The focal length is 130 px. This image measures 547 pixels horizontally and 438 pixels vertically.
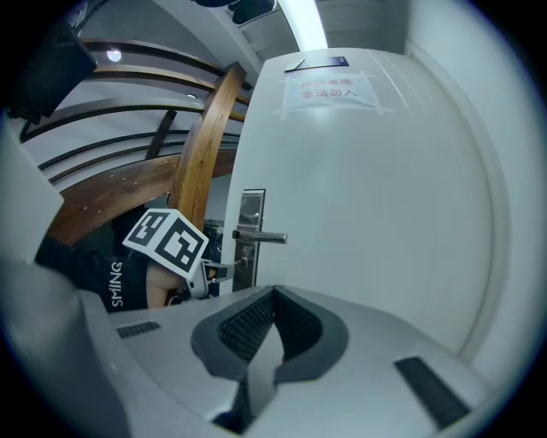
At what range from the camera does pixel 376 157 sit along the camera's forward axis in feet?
0.798

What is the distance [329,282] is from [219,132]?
86.3cm

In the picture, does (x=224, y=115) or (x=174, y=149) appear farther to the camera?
(x=174, y=149)

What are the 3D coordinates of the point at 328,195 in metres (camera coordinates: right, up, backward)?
(0.122, 0.055, -0.277)

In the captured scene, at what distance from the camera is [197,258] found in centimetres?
15.0

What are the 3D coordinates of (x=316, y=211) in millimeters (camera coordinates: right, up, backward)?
(95, 18, -282)

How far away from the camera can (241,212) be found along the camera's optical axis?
1.131ft

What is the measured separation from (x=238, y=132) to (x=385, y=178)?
2.878 meters

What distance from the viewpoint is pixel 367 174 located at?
24.9 cm

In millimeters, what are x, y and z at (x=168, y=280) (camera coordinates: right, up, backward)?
(-129, -74, -124)

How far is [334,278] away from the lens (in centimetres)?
25.0

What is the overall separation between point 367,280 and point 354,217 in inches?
5.44

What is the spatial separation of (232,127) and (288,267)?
9.076ft

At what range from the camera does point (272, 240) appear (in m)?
0.246

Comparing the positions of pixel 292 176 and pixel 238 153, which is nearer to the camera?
pixel 292 176

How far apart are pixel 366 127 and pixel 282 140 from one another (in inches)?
9.20

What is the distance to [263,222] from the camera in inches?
12.76

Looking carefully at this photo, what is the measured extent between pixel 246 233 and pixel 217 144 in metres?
0.637

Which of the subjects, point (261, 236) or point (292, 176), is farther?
point (292, 176)

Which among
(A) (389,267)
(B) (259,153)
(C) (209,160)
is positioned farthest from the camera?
(C) (209,160)

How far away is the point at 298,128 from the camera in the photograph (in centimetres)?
32.1

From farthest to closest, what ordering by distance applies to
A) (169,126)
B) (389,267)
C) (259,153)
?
(169,126)
(259,153)
(389,267)

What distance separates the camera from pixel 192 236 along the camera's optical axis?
0.150 metres
